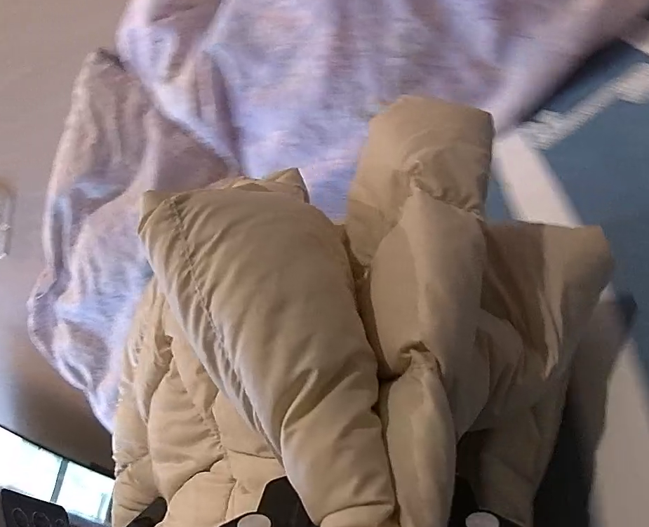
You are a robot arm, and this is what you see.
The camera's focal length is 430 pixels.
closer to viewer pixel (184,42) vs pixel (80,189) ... Pixel (184,42)
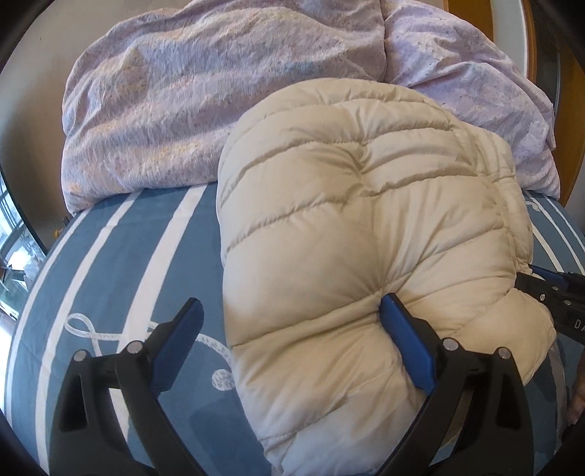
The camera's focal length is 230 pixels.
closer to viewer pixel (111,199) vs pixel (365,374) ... Pixel (365,374)
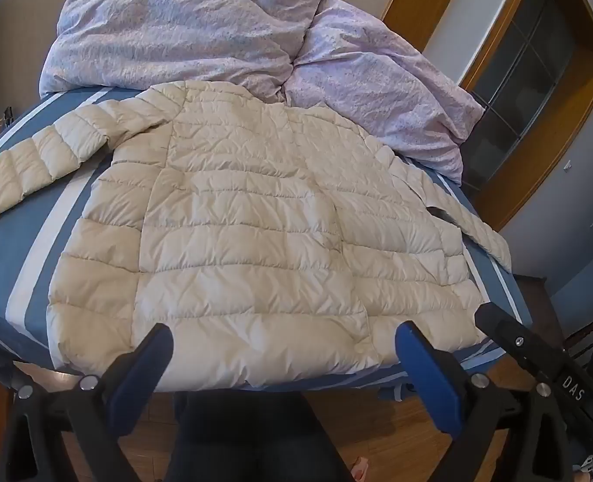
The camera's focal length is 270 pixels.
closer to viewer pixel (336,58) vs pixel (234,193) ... Pixel (234,193)
